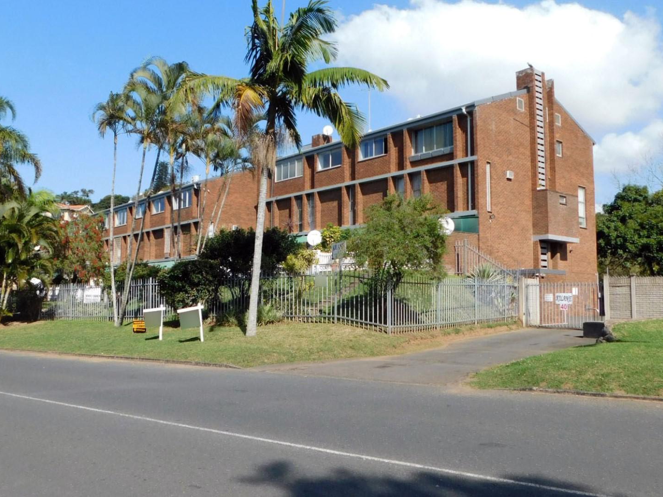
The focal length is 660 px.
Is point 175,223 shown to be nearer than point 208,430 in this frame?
No

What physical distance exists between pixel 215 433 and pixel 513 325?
60.1 feet

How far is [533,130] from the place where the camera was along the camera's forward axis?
35.8m

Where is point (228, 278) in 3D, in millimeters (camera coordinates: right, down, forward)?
(-3611, 1059, 23009)

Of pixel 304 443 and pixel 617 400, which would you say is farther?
pixel 617 400

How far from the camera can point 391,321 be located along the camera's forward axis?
19.3 m

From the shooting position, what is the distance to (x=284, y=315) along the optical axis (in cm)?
2141

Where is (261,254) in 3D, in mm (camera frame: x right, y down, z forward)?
(-2144, 190, 20045)

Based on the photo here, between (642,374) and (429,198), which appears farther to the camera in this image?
(429,198)

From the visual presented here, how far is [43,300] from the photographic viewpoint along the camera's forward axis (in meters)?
32.1

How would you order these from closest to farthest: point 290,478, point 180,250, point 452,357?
1. point 290,478
2. point 452,357
3. point 180,250

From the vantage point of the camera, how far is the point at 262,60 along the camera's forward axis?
18301 millimetres

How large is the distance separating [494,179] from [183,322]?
1931 centimetres

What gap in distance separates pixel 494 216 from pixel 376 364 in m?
18.5

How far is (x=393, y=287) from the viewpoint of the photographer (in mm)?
19517

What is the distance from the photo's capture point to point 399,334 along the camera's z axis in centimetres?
1935

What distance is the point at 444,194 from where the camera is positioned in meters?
34.0

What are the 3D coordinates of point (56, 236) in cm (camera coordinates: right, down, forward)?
(-1293, -57, 3060)

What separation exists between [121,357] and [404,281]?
8407mm

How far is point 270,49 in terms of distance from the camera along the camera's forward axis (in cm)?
1784

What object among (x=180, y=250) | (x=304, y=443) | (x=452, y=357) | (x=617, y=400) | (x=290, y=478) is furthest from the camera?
(x=180, y=250)

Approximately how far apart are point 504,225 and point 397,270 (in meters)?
15.2

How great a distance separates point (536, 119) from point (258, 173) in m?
21.1
